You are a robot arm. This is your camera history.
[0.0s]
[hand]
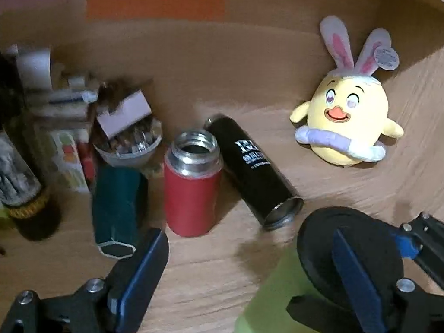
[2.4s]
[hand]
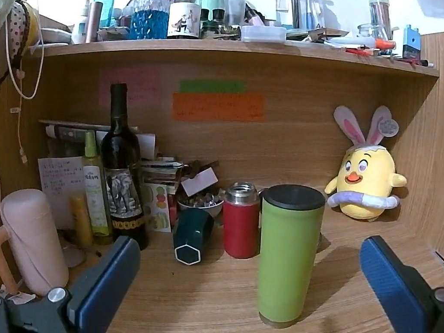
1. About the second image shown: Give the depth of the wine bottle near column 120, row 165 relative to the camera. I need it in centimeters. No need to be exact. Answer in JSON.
{"estimate_cm": 39}
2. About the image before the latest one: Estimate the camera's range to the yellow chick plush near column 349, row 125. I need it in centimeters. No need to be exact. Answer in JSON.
{"estimate_cm": 43}
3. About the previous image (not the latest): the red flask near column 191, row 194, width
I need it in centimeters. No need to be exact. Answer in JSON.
{"estimate_cm": 6}
